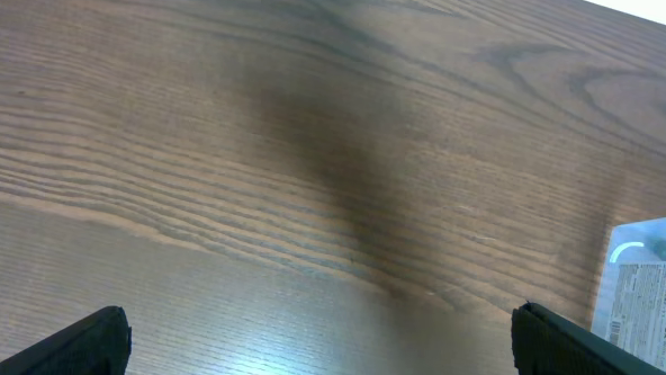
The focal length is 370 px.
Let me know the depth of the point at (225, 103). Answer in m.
0.333

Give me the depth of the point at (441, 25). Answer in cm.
37.4

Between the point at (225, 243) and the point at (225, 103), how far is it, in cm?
12.7

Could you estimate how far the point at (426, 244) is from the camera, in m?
0.329

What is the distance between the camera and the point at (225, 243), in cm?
31.0

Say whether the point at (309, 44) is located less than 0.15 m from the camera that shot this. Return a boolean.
false

